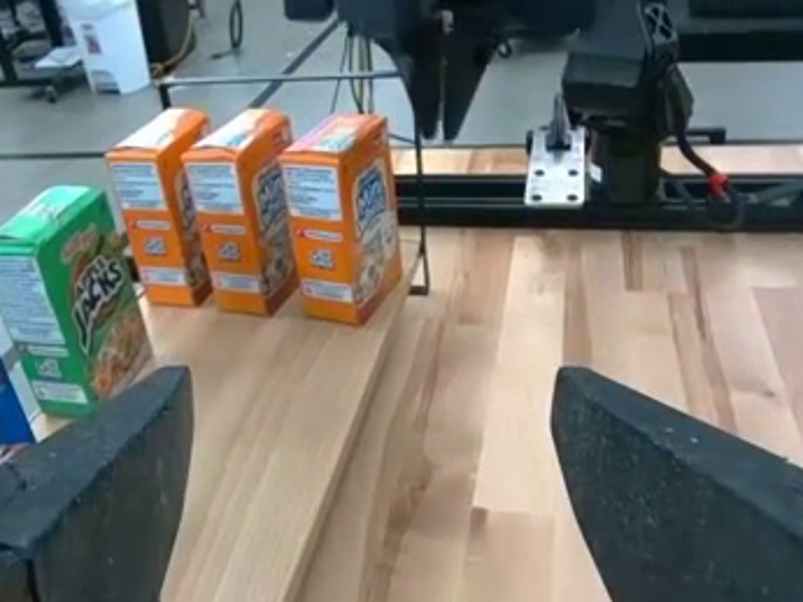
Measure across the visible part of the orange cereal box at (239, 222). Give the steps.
Physical size ≈ 13.2 cm
Opposite edges: (236, 117), (243, 310)
Size in pixels = √((243 - 236)² + (310 - 117)²) = 193 px
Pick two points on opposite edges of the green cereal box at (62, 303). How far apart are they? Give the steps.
Physical size ≈ 7.8 cm
Opposite edges: (9, 325), (130, 277)
Size in pixels = √((130 - 9)² + (325 - 277)²) = 130 px
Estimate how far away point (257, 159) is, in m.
0.490
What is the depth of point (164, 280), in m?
0.544
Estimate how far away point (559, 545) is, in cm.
38.7
